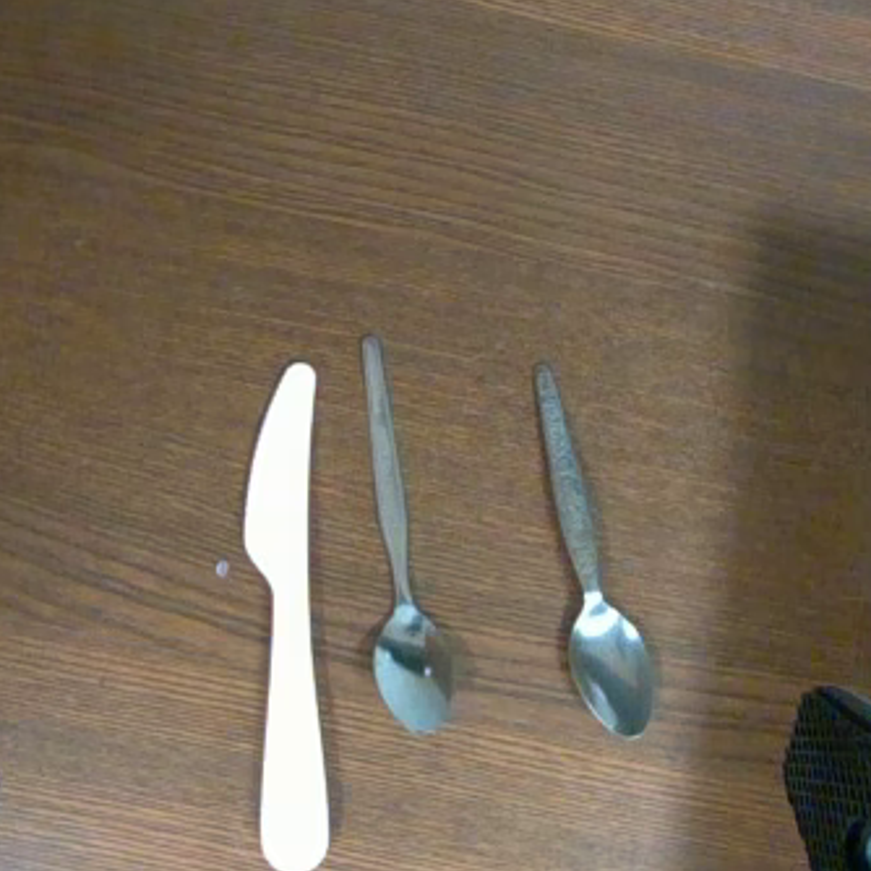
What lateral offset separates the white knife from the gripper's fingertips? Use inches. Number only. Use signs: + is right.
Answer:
-1.7
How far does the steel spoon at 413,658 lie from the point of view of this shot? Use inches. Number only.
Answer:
11.7
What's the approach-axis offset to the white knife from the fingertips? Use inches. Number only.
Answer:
7.5
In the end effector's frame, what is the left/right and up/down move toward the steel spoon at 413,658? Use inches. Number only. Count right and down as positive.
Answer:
0.2, 5.0
